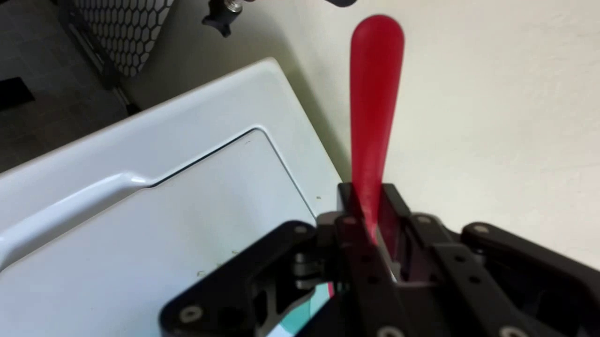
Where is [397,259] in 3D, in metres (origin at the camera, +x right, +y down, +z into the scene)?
(0.038, 0.036, 0.137)

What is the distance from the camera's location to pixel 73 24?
1.016 metres

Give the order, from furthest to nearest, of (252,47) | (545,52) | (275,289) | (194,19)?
(194,19) → (252,47) → (545,52) → (275,289)

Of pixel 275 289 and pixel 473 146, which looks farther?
pixel 473 146

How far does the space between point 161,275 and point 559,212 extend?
0.494m

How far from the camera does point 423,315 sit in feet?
0.279

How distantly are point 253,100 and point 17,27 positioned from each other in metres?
1.066

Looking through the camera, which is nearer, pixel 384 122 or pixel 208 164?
pixel 384 122

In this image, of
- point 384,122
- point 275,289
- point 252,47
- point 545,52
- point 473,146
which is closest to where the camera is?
point 275,289

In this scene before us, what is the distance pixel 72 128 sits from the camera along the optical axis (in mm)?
1130

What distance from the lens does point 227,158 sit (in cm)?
46.2

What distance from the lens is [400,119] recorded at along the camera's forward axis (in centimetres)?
52.3

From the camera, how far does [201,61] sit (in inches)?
30.72

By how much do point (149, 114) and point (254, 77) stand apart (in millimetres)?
164

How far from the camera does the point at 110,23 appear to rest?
848mm

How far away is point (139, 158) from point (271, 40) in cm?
33.2

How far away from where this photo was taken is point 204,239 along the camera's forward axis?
0.424 metres

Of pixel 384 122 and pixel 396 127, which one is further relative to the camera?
pixel 396 127

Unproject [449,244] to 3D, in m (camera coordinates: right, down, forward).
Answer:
(0.045, 0.023, 0.105)

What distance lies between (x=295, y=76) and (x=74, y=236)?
418 millimetres

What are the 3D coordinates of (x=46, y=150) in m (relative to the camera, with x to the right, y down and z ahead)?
(-0.804, -0.061, 1.079)

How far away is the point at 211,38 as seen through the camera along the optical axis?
71.2 centimetres

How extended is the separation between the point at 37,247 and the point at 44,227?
19 mm
